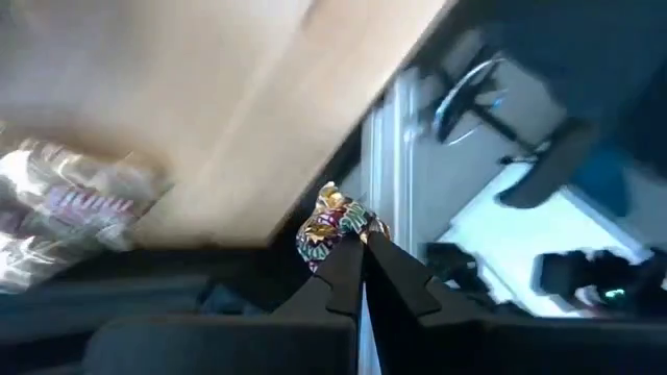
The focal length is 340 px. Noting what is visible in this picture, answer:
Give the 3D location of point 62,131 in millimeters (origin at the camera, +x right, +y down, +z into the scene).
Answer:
(-78, -17, 95)

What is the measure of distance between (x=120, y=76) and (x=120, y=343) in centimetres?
8.4

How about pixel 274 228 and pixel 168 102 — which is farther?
pixel 274 228

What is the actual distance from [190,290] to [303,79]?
3.96 inches

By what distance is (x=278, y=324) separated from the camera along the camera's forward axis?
0.113 feet

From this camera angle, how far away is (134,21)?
0.09m

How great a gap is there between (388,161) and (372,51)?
46mm

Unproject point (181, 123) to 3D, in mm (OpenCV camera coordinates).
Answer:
(-52, -23, 113)

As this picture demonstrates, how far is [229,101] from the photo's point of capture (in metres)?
0.12

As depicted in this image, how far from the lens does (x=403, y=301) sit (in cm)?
6.5

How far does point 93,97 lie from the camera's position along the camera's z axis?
0.09 m

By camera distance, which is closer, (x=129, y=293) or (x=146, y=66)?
(x=146, y=66)

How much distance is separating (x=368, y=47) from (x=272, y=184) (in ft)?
0.24

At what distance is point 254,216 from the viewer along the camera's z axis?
0.17 metres

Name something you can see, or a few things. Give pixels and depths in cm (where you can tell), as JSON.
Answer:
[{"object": "silvery candy", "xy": [71, 203], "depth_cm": 10.3}, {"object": "wrapped candy", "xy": [325, 223]}]

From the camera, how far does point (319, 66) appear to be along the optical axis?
0.410 feet

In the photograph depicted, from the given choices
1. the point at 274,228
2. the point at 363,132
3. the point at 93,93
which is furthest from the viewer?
the point at 274,228

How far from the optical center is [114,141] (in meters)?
0.10
